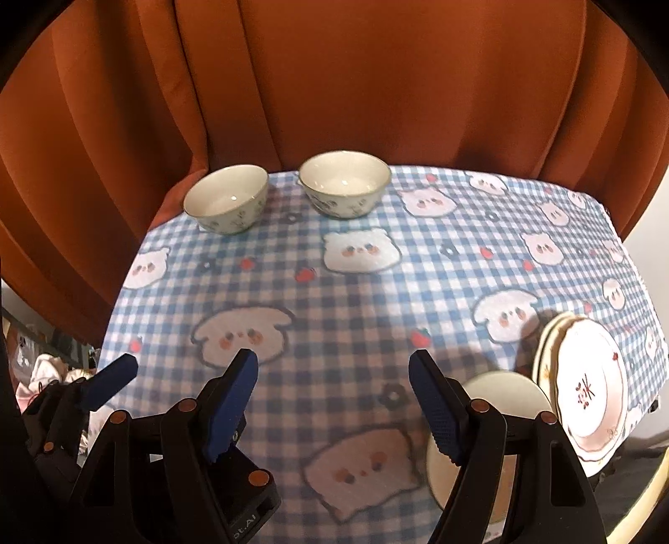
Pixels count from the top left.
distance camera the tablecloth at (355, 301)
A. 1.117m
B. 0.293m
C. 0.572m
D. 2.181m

B. 0.293m

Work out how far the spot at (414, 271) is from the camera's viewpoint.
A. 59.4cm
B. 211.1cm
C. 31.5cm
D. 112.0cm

C. 31.5cm

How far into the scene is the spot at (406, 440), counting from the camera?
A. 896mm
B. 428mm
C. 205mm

C. 205mm

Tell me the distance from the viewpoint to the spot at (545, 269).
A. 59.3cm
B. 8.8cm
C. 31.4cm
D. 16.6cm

C. 31.4cm

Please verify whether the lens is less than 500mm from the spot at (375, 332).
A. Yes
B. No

A. Yes

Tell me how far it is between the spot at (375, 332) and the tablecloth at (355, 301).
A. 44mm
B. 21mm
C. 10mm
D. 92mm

A. 44mm

